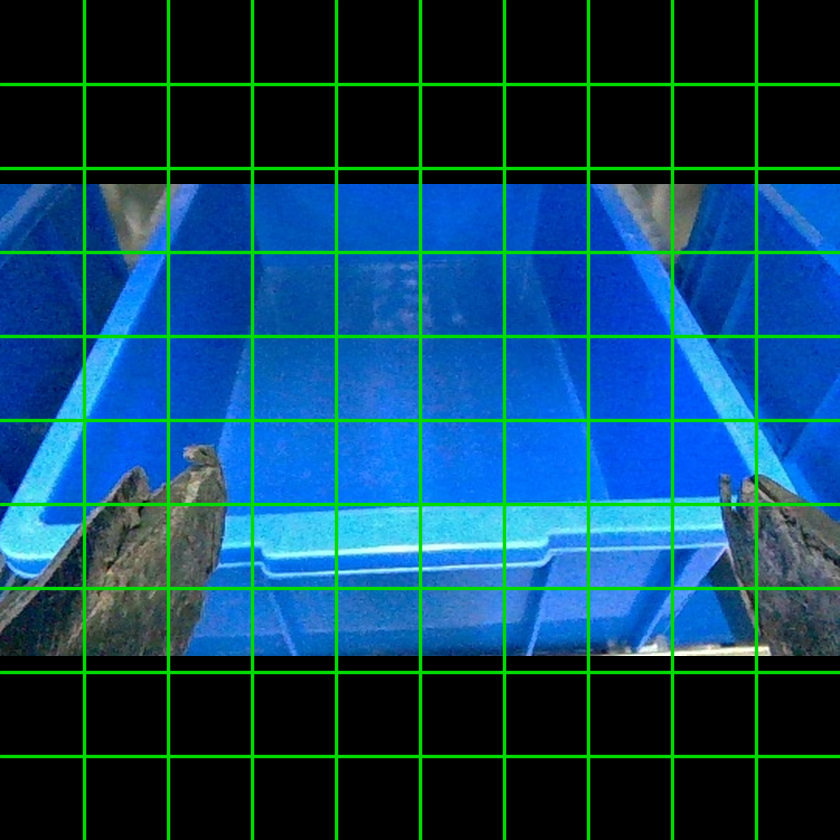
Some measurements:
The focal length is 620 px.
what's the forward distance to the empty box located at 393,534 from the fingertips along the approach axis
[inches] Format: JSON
{"value_in": 4.4}
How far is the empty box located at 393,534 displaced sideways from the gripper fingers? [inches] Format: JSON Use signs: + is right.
{"right_in": -0.8}
